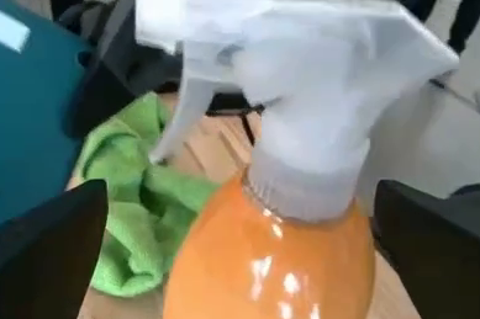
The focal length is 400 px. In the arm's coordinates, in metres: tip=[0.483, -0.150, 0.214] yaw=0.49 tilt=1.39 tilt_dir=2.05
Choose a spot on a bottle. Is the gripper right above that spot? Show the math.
Bottle: pixel (321, 53)
Going straight down, the gripper lands at: (227, 289)
Gap right in the image ≈ 0.018 m
Gap up in the image ≈ 0.017 m
Image right, in the arm's axes = (cos(yaw), sin(yaw)) = (cos(0.49), sin(0.49)) = (0.882, 0.471)
Image up, in the arm's axes = (-sin(yaw), cos(yaw)) = (-0.471, 0.882)
Move = gap right × image right + gap up × image up = 0.018 × (0.882, 0.471) + 0.017 × (-0.471, 0.882) = (0.008, 0.023) m
Goal = tip + move = (0.483, -0.150) + (0.008, 0.023) = (0.491, -0.127) m
Distance to move = √(0.008² + 0.023²) = 0.024 m
Lined up (within 0.02 m)? 0.024 ≥ 0.02, so no
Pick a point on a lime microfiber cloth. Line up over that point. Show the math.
Lime microfiber cloth: pixel (157, 196)
Going straight down, the gripper lands at: (227, 289)
Gap right in the image ≈ -0.041 m
Gap up in the image ≈ 0.189 m
Image right, in the arm's axes = (cos(yaw), sin(yaw)) = (cos(0.49), sin(0.49)) = (0.882, 0.471)
Image up, in the arm's axes = (-sin(yaw), cos(yaw)) = (-0.471, 0.882)
Move = gap right × image right + gap up × image up = -0.041 × (0.882, 0.471) + 0.189 × (-0.471, 0.882) = (-0.125, 0.147) m
Goal = tip + move = (0.483, -0.150) + (-0.125, 0.147) = (0.358, -0.003) m
Distance to move = √((-0.125)² + 0.147²) = 0.193 m
Lined up to begin with (within 0.02 m)? 0.193 ≥ 0.02, so no
